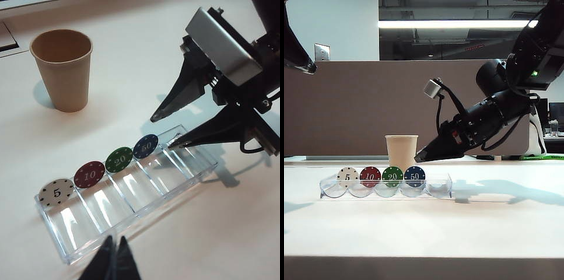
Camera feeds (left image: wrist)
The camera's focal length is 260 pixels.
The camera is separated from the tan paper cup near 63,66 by 312 mm.
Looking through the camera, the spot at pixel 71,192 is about 299 mm away.
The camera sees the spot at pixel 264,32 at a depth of 600 mm.
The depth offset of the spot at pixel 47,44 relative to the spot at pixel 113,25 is -197 mm.
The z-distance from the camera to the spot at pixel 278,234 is 305 mm.
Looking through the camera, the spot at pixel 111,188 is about 317 mm away.
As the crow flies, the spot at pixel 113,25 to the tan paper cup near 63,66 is 281 mm.
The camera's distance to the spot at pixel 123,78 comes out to 448 mm.
